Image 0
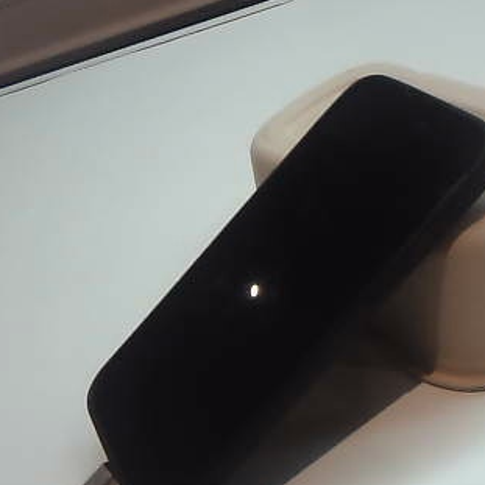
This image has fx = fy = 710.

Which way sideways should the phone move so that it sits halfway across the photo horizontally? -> left
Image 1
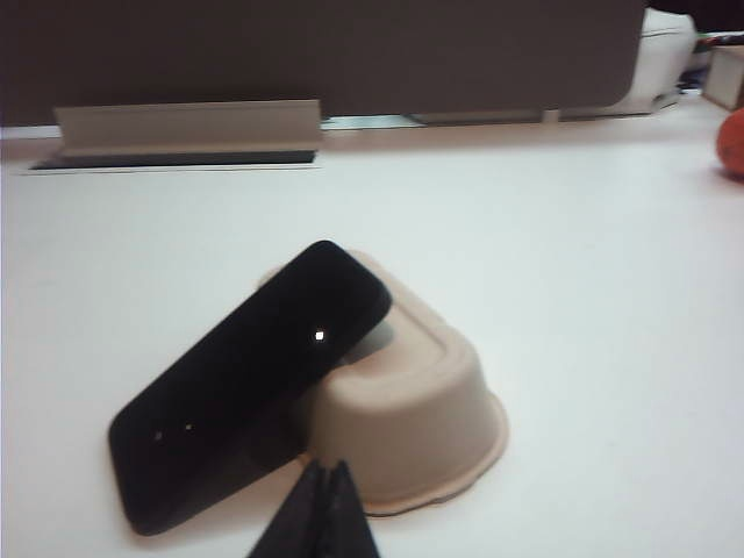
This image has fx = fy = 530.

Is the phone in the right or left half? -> left
